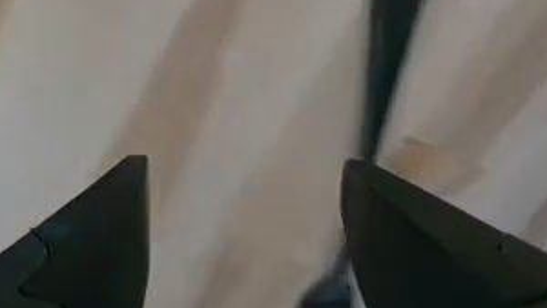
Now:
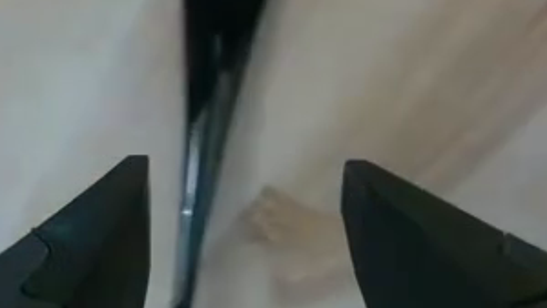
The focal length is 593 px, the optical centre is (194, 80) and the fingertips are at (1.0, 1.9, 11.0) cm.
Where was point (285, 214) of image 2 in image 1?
[418, 154]
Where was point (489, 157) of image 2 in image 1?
[534, 93]
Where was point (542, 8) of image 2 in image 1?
out of view
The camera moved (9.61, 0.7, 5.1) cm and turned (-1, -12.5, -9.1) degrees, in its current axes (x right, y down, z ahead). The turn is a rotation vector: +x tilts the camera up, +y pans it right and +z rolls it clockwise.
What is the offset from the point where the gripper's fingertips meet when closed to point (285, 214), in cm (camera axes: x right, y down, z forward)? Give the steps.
Match in image 1: (418, 154)
Lens distortion: small
Without the rotation = (418, 154) rotated by (1, 12.5, 9.1) degrees = (564, 201)
Parallax in x = 564 − 285 = 279 px
Pixels from centre = 564 − 194 = 370 px
Depth = (focal length × move right − pixels from centre × move ahead) / parallax = (593 × 9.61 − 370 × 5.1) / 279 = (5698.73 − 1887) / 279 = 3811.73 / 279 = 13.7 cm
Right of the camera = (x − centre x) × depth / focal length = (285 − 194) × 13.7 / 593 = 2.1 cm
Down from the camera = (y − centre y) × depth / focal length = (214 − 80) × 13.7 / 593 = 3.1 cm
Offset = (right, down, depth) − fingertips = (2.1, 3.1, 13.7) − (1.0, 1.9, 11.0) = (1.1, 1.2, 2.7) cm
Would closing now pinch that exact spot? no
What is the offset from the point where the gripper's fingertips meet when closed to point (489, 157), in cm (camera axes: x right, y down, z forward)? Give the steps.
Match in image 1: (534, 93)
Lens distortion: small
Without the rotation = (534, 93) rotated by (1, 12.5, 9.1) degrees = (726, 158)
Parallax in x = 726 − 489 = 237 px
Pixels from centre = 726 − 194 = 532 px
Depth = (focal length × move right − pixels from centre × move ahead) / parallax = (593 × 9.61 − 532 × 5.1) / 237 = (5698.73 − 2713.2) / 237 = 2985.53 / 237 = 12.6 cm
Right of the camera = (x − centre x) × depth / focal length = (489 − 194) × 12.6 / 593 = 6.3 cm
Down from the camera = (y − centre y) × depth / focal length = (157 − 80) × 12.6 / 593 = 1.6 cm
Offset = (right, down, depth) − fingertips = (6.3, 1.6, 12.6) − (1.0, 1.9, 11.0) = (5.3, -0.3, 1.6) cm
Would closing now pinch that exact spot? no
